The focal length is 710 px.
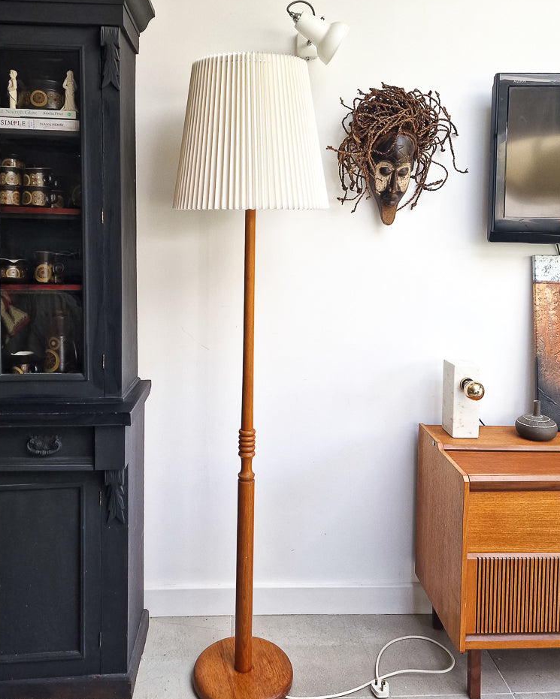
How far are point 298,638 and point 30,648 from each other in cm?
83

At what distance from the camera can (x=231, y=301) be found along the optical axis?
2378 mm

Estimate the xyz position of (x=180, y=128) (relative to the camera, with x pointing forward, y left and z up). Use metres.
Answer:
(2.29, 0.32, 0.71)

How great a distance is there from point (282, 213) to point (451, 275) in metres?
0.61

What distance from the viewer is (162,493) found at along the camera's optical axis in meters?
2.43

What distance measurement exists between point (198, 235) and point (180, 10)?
0.70m

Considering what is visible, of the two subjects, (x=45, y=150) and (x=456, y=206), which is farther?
(x=456, y=206)

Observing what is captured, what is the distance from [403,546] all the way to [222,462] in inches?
27.6

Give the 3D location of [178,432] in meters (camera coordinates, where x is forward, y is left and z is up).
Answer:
(2.41, 0.34, -0.28)

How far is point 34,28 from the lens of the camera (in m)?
1.85

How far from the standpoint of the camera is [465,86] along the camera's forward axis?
2.32 m

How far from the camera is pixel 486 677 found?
2.15 metres

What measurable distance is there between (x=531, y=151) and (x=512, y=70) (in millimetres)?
289

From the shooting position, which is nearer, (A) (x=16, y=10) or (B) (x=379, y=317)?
(A) (x=16, y=10)

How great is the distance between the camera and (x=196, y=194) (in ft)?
5.91

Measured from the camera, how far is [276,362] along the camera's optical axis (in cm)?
241

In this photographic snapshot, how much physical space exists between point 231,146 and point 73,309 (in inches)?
24.5

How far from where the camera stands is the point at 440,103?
2303 mm

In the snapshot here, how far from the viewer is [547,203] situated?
2289mm

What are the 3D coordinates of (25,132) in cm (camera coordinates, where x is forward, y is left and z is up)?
(190, 68, 58)

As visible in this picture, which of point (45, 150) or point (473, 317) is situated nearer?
point (45, 150)
